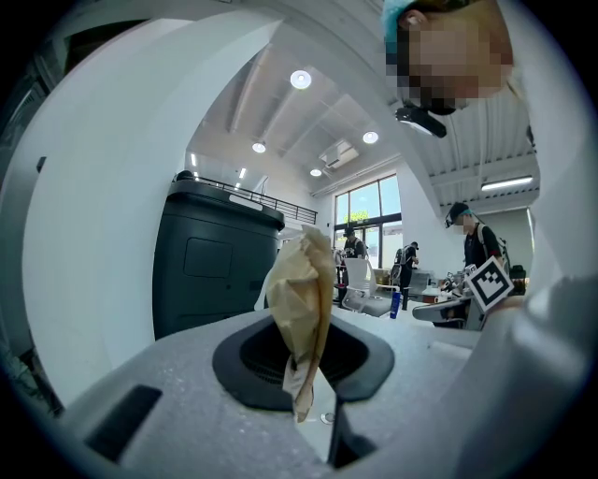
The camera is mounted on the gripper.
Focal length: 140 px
I'd like the distance from the camera to point x=310, y=138.

4.83 metres

I'd like the distance from the camera to the crumpled brown paper seen at x=302, y=282.

0.08 metres

I'd like the distance from the camera to point x=253, y=138.

4.95 metres

